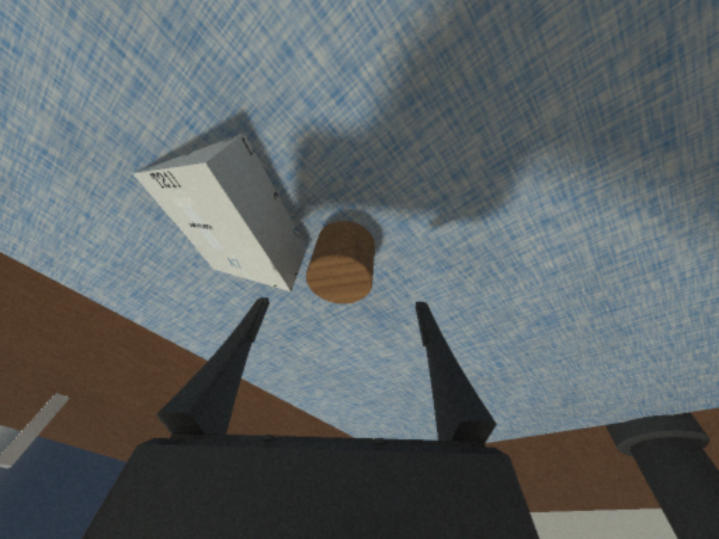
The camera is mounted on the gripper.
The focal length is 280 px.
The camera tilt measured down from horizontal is 48 deg.
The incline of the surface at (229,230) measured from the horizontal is 28 deg.
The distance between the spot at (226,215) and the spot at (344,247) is 0.068 meters.
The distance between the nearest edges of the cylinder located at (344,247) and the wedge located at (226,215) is 0.009 meters.
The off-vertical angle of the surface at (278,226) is 0 deg.
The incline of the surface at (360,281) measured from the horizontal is 0 deg.
